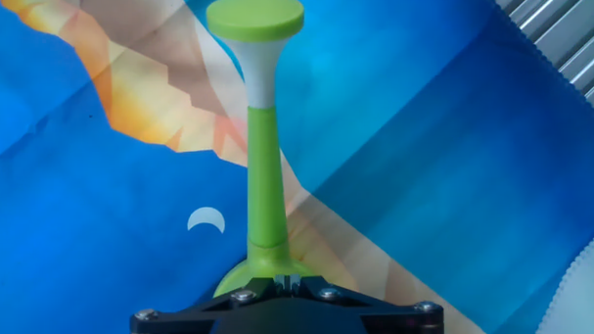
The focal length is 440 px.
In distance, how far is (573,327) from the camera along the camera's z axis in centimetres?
47.1

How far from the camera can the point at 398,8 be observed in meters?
0.454

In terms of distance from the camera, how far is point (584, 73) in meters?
0.472

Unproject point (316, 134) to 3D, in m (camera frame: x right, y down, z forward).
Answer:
(0.020, -0.033, 0.448)

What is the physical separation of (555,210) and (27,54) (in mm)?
553

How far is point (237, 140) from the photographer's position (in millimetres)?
443

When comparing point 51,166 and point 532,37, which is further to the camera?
point 532,37

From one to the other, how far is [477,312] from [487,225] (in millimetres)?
91

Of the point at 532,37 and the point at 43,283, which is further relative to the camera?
the point at 532,37

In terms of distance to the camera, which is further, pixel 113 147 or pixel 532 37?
pixel 532 37

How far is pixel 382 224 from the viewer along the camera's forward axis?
45.4 centimetres

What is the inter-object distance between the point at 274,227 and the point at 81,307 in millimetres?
218

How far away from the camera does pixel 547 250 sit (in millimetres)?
468

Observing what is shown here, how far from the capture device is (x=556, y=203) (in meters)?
0.468

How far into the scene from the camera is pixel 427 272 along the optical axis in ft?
1.503

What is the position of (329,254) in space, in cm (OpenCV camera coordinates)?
(3.3, 8.8, 45.0)

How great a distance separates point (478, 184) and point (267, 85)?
0.916 ft

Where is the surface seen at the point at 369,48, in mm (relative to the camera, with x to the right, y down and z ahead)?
(74, -121, 452)

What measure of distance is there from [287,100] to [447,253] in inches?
8.98

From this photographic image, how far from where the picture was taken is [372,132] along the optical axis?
0.452m

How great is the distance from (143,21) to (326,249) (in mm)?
290
